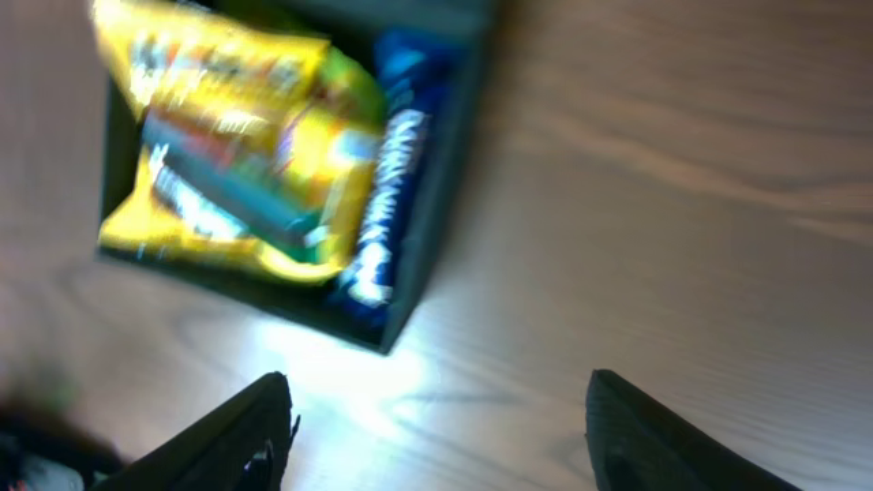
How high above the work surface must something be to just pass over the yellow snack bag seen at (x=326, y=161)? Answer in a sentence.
The top of the yellow snack bag seen at (x=326, y=161) is 86 mm above the work surface.
